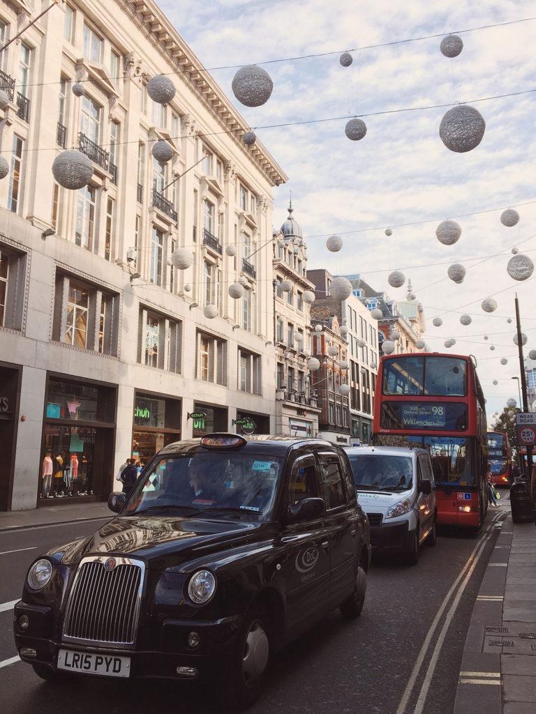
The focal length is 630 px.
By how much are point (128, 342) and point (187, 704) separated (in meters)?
23.8

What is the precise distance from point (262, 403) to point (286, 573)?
121 feet

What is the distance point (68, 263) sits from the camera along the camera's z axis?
2345 centimetres

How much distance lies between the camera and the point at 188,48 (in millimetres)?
32344

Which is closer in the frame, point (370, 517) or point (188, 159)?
point (370, 517)

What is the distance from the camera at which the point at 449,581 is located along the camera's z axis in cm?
902

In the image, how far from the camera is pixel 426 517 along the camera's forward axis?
38.4 ft

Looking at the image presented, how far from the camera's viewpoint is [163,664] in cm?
364

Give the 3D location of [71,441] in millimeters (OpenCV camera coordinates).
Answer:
(-7498, 3210, 24219)

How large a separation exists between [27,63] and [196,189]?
13.3 metres

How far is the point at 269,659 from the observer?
4652mm

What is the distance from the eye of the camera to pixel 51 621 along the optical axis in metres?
3.85

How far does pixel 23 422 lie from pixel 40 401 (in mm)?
1045

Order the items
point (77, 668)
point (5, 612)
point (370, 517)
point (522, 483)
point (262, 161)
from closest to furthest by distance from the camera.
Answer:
point (77, 668), point (5, 612), point (370, 517), point (522, 483), point (262, 161)

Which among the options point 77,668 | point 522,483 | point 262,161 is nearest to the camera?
point 77,668

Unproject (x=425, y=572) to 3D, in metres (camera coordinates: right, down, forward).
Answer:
(2.40, 3.29, 9.68)

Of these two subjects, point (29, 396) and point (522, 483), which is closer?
point (522, 483)

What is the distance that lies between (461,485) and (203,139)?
90.0ft

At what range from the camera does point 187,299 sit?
32438 mm

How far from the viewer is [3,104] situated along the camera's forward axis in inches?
529

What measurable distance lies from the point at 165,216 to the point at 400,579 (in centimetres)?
2492

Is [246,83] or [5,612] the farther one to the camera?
[246,83]

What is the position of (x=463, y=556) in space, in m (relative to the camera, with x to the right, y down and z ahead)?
(3.54, 3.62, 11.50)
